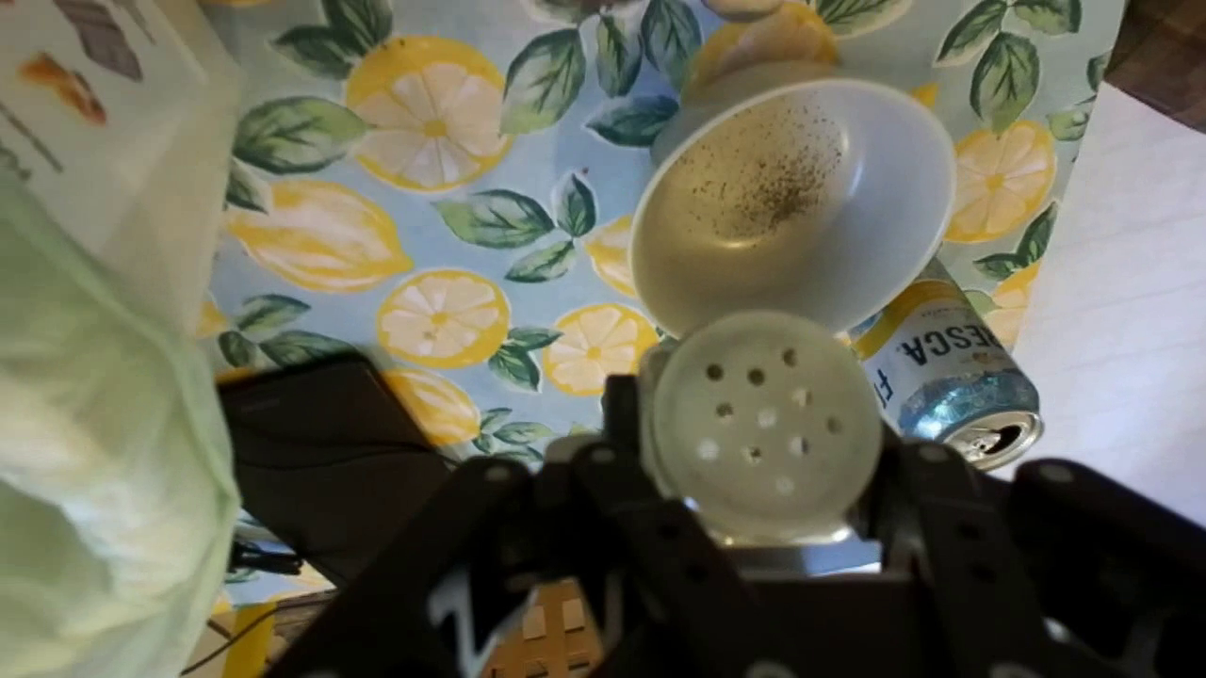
How wide is the perforated lid at pixel (764, 429) where the fingers would close on it, in centimetres? Format: JSON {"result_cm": 4.4}
What's the camera's distance to the perforated lid at pixel (764, 429), in centimetres? Format: JSON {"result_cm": 13.7}
